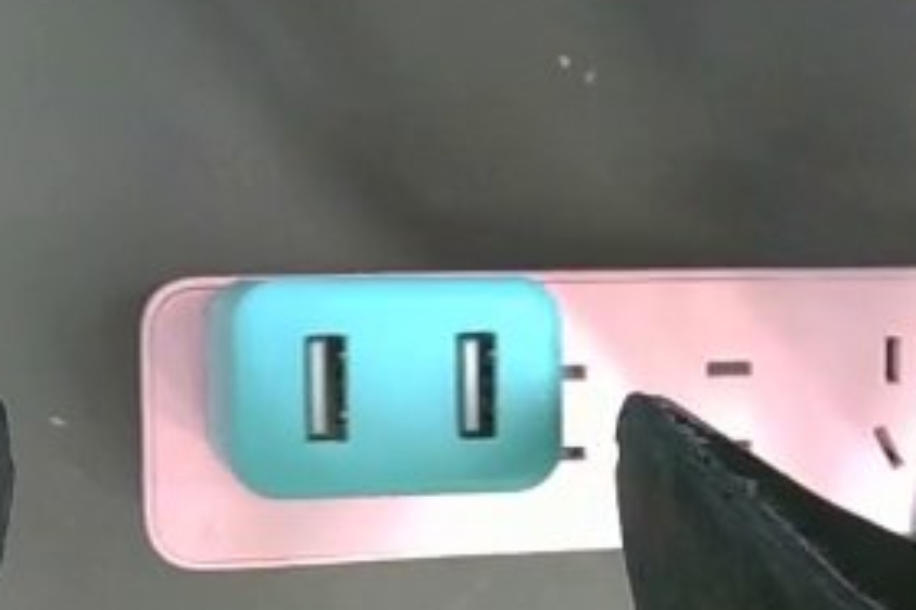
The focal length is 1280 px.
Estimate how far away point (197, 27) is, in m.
0.219
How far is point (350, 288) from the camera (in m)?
0.150
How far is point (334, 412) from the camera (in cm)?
14.9
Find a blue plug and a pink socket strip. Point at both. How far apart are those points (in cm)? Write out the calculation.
Blue plug: pixel (360, 386), depth ~ 14.9 cm
Pink socket strip: pixel (816, 363), depth ~ 20.6 cm
Offset across the image ~ 7.7 cm
Depth offset = 20.6 - 14.9 = 5.7 cm
Distance = sqrt(offset across the image**2 + depth offset**2) = sqrt(7.7**2 + 5.7**2) = 9.6 cm
